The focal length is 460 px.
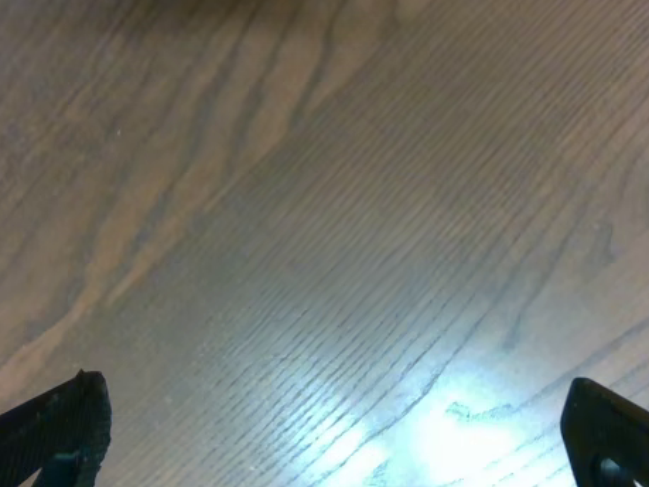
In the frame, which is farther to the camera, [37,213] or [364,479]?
[364,479]

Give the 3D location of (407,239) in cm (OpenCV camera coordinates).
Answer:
(4.7, -0.2, 25.7)

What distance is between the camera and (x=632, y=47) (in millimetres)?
243

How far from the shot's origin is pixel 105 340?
0.261m

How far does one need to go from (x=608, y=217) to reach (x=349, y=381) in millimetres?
177

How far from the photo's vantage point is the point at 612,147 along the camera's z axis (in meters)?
0.251

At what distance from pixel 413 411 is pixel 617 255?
0.493ft

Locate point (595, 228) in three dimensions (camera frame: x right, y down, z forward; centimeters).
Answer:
(15.6, -0.8, 25.9)

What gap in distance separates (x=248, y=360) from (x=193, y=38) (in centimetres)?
17.6

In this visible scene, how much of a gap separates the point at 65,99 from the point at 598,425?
0.266 metres

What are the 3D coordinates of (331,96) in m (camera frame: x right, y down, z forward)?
(0.004, -0.078, 0.243)

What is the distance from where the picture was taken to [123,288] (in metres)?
0.256

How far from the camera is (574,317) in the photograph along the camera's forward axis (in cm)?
26.7

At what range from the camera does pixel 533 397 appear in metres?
0.274

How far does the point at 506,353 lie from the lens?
0.269m

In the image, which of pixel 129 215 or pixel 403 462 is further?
pixel 403 462

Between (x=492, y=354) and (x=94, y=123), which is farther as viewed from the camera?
(x=492, y=354)

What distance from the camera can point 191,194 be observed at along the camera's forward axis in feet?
0.818

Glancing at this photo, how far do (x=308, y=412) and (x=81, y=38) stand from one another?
237 mm

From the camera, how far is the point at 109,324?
26.0cm

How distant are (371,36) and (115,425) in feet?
0.859
